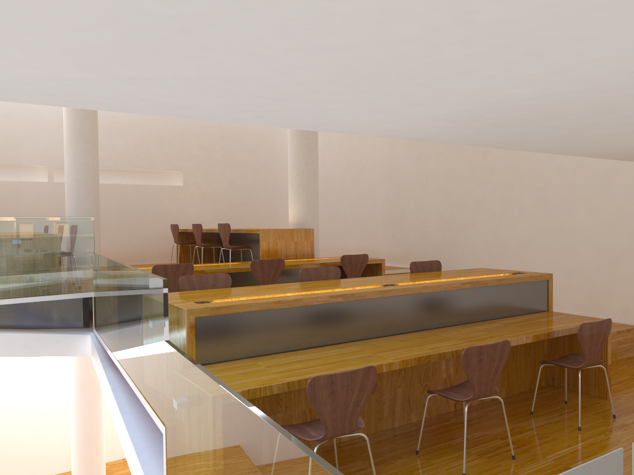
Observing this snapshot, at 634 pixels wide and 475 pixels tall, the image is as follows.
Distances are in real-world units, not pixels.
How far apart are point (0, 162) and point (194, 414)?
7.59 meters

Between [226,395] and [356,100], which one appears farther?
[226,395]

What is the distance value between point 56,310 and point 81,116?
2.82 meters

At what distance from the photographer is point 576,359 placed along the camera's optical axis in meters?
3.91

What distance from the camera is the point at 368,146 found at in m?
8.94

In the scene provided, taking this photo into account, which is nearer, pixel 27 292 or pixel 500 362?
pixel 500 362

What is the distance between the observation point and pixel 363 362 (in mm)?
2970

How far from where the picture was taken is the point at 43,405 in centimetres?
870

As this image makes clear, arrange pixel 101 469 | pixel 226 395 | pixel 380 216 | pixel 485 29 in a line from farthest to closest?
pixel 380 216, pixel 101 469, pixel 226 395, pixel 485 29

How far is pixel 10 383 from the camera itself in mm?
8450

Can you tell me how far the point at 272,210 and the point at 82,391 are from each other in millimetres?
4951

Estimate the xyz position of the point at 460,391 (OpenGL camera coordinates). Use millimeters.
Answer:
(843, -901, -3214)

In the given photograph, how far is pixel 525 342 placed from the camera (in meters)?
3.60

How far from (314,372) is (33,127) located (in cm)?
766

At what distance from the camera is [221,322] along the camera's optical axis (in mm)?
3019

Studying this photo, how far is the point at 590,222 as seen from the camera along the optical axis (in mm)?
5797

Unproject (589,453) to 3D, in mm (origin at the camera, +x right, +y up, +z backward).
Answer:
(1589, -1260, -3198)

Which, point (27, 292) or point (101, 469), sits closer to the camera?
point (27, 292)

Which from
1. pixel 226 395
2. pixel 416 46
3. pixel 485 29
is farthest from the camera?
pixel 226 395

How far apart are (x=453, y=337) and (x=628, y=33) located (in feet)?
10.5

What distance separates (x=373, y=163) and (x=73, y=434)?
19.2 feet

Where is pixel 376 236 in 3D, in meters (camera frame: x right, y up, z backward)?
(0.95, 0.01, -8.82)

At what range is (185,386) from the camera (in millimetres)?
2478
